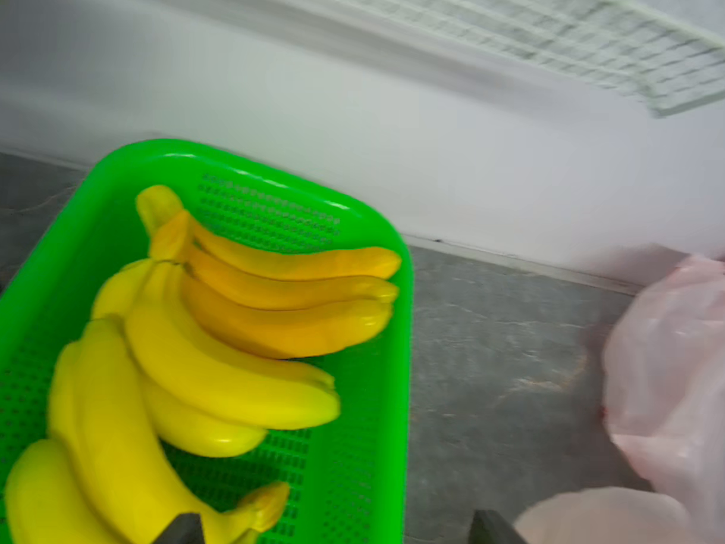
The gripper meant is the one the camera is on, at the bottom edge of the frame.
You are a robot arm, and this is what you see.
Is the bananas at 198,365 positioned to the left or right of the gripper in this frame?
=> Left, I think.
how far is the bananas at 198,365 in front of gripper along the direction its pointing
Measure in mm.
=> Approx. 157 mm.
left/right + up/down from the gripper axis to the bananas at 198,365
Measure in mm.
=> Move 85 mm to the left and 62 mm down.
